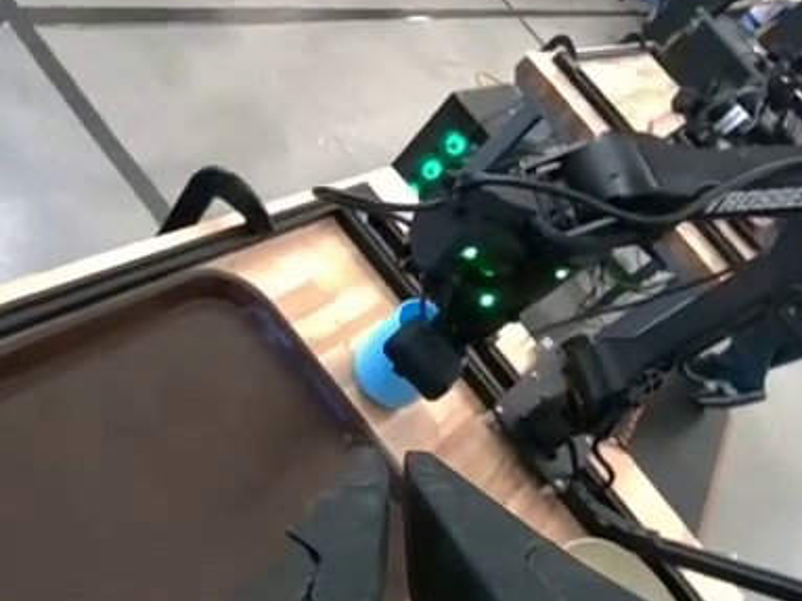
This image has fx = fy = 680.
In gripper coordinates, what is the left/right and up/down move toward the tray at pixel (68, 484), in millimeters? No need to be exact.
210 to the left; 194 down

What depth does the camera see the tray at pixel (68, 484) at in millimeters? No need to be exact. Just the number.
494

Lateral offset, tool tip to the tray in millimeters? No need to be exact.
210 to the left

